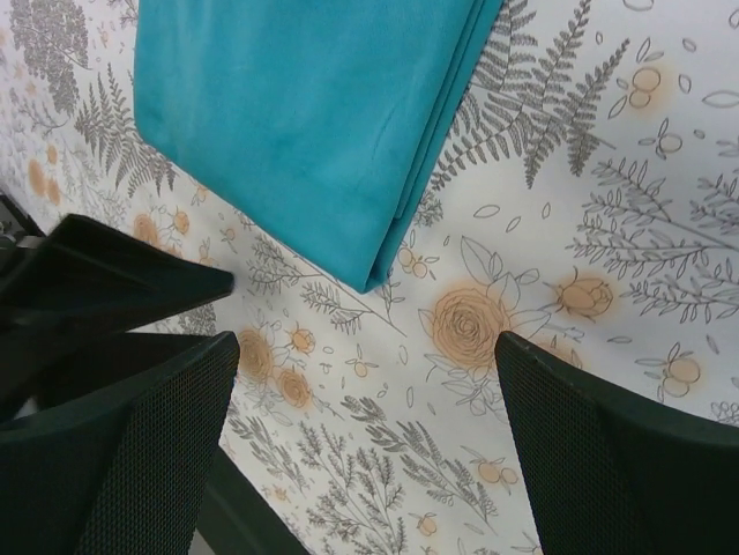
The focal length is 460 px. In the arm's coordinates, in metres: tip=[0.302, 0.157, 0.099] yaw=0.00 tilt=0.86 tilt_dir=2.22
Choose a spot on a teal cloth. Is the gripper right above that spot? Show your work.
Teal cloth: pixel (306, 109)
Where the gripper would land: (471, 290)
Error right in the image ~ -0.085 m
Error up in the image ~ 0.086 m
Image right, in the arm's axes = (cos(yaw), sin(yaw)) = (cos(0.00), sin(0.00)) = (1.000, 0.000)
Image up, in the arm's axes = (-sin(yaw), cos(yaw)) = (0.000, 1.000)
Move = error right * image right + error up * image up = -0.085 * (1.000, 0.000) + 0.086 * (0.000, 1.000) = (-0.085, 0.086) m
New position = tip + move = (0.302, 0.157) + (-0.085, 0.086) = (0.217, 0.243) m
Distance to move = sqrt((-0.085)**2 + 0.086**2) = 0.121 m
Lined up (within 0.02 m)? 0.121 >= 0.02, so no
